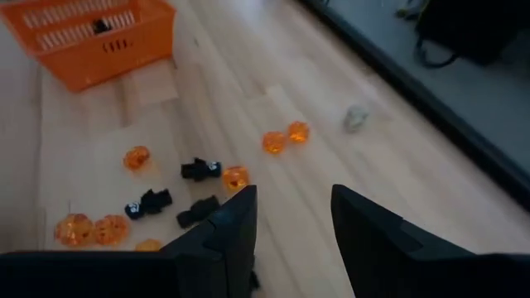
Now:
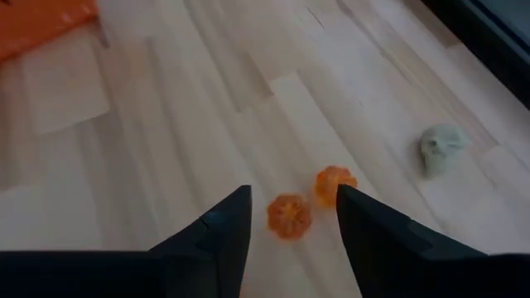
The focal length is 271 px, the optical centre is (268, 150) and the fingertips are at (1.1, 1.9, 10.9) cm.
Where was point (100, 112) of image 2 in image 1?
[174, 96]
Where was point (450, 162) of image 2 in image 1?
[364, 128]
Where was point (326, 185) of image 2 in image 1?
[295, 130]
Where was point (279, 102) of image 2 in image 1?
[270, 96]
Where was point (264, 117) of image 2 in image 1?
[262, 102]
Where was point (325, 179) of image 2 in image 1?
[294, 127]
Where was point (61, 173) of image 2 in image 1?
[154, 122]
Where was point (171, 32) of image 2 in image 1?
[211, 63]
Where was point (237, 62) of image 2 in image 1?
[247, 78]
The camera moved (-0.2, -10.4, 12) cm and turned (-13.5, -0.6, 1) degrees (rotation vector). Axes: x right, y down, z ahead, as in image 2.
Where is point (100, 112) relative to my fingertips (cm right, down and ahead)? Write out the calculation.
In image 1: (174, 96)
Lens distortion: small
With the camera's turn undone = (174, 96) rotated by (13.5, 0.6, -1) degrees = (168, 27)
Parallax in y = 27 - 112 = -85 px
Pixels from centre = 27 - 150 = -123 px
Depth = (focal length * move down - pixels from centre * move ahead) / parallax = (271 * (-10.4) - (-123) * 12) / (-85) = (-2818.4 - (-1476)) / (-85) = -1342.4 / (-85) = 15.8 cm
Right of the camera = (x - centre x) * depth / focal length = (100 - 268) * 15.8 / 271 = -9.8 cm
Down from the camera = (y - centre y) * depth / focal length = (112 - 150) * 15.8 / 271 = -2.2 cm
Offset = (right, down, depth) - fingertips = (-9.8, -2.2, 15.8) - (1.1, 1.9, 10.9) = (-10.9, -4.1, 4.9) cm
Would the fingertips close on that exact spot? no
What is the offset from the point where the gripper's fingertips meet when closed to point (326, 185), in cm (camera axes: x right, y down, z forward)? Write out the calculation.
In image 1: (295, 130)
Lens distortion: small
With the camera's turn undone = (295, 130) rotated by (13.5, 0.6, -1) degrees = (298, 63)
Parallax in y = 63 - 185 = -122 px
Pixels from centre = 63 - 150 = -87 px
Depth = (focal length * move down - pixels from centre * move ahead) / parallax = (271 * (-10.4) - (-87) * 12) / (-122) = (-2818.4 - (-1044)) / (-122) = -1774.4 / (-122) = 14.5 cm
Right of the camera = (x - centre x) * depth / focal length = (326 - 268) * 14.5 / 271 = 3.1 cm
Down from the camera = (y - centre y) * depth / focal length = (185 - 150) * 14.5 / 271 = 1.9 cm
Offset = (right, down, depth) - fingertips = (3.1, 1.9, 14.5) - (1.1, 1.9, 10.9) = (2.0, 0.0, 3.6) cm
Would the fingertips close on that exact spot? no
